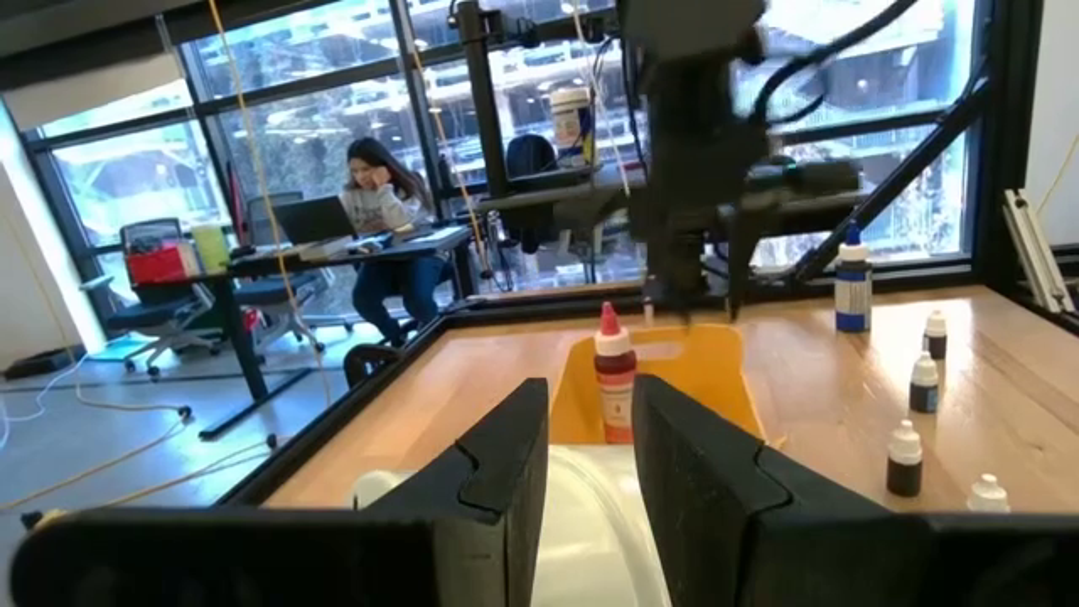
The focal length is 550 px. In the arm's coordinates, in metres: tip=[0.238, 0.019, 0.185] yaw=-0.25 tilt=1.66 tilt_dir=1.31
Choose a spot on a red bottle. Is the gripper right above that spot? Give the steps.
Red bottle: pixel (616, 371)
Going straight down, the gripper lands: below the image
Gap right in the image ≈ 0.030 m
Gap up in the image ≈ 0.319 m
Image right, in the arm's axes = (cos(yaw), sin(yaw)) = (cos(-0.25), sin(-0.25)) = (0.969, -0.247)
Image up, in the arm's axes = (-sin(yaw), cos(yaw)) = (0.247, 0.969)
Move = gap right · image right + gap up · image up = 0.030 · (0.969, -0.247) + 0.319 · (0.247, 0.969) = (0.108, 0.302) m
New position = tip + move = (0.238, 0.019) + (0.108, 0.302) = (0.346, 0.321) m
Length of the move = √(0.108² + 0.302²) = 0.321 m
Lined up (within 0.02 m)? 0.321 ≥ 0.02, so no
